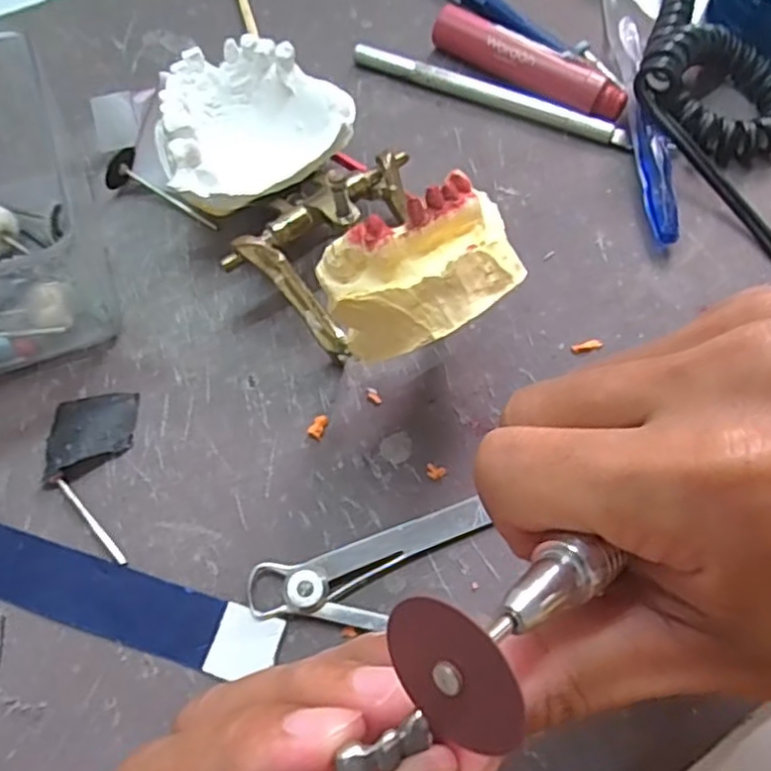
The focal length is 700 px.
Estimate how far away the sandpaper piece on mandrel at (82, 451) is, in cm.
22.7
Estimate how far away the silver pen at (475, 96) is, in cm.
29.4
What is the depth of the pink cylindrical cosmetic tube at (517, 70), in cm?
29.3
